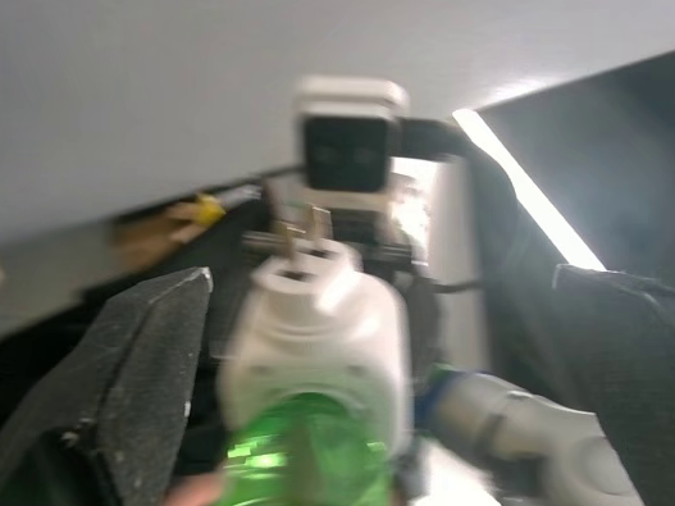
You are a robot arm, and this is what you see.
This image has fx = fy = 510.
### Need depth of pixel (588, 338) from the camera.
94 millimeters

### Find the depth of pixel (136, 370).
70 millimeters

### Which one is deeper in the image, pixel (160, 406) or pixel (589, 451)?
pixel (589, 451)

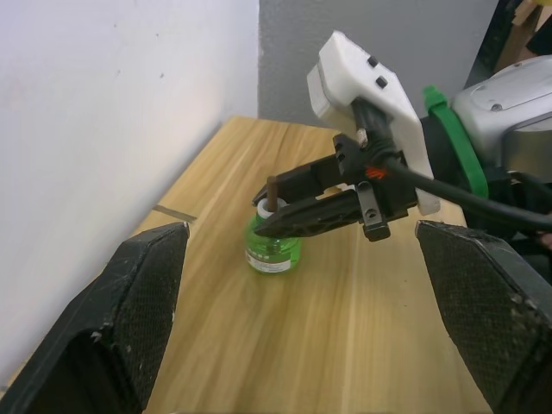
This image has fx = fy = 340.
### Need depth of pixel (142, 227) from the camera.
296 millimeters

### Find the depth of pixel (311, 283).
248 millimeters

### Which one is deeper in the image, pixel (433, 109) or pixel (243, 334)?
pixel (243, 334)

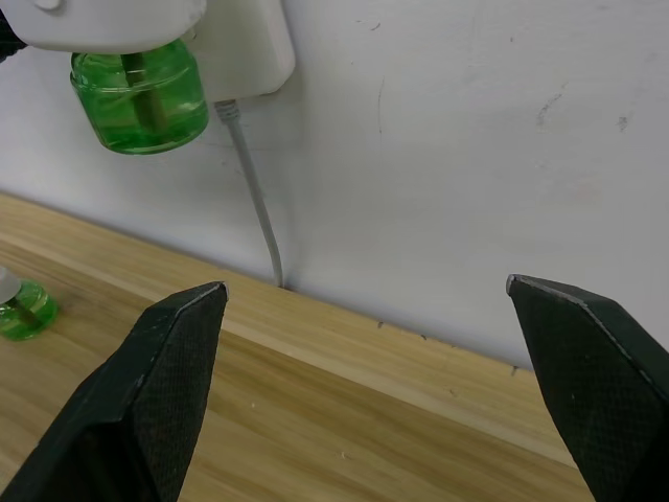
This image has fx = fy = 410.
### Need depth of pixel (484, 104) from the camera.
182 millimeters

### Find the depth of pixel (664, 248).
189 millimeters

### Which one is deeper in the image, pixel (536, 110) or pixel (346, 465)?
pixel (346, 465)

